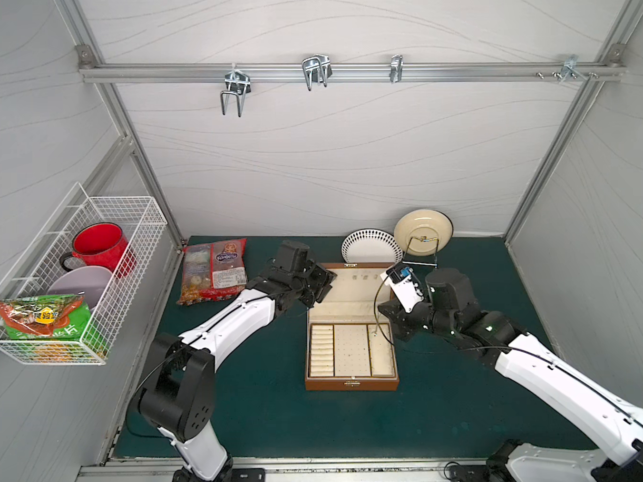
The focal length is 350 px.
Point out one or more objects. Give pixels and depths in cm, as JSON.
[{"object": "red mug", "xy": [100, 244], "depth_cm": 66.3}, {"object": "grey plate in basket", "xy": [92, 282], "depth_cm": 65.2}, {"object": "wire plate stand", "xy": [403, 260], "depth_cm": 113.6}, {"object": "green snack bag", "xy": [59, 326], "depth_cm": 54.5}, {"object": "white wire basket", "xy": [67, 300], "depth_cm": 55.8}, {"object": "red snack bag", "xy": [216, 270], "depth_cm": 109.4}]
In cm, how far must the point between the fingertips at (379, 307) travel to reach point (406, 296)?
11.0
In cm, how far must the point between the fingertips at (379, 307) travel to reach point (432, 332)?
14.6
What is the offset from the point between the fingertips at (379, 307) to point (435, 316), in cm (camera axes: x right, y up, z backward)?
8.1, -0.1, 13.9
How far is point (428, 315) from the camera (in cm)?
63.9
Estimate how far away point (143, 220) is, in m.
0.722
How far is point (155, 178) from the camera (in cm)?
106.0
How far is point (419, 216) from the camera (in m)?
1.043
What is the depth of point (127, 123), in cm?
91.2
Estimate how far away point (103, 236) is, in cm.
67.8
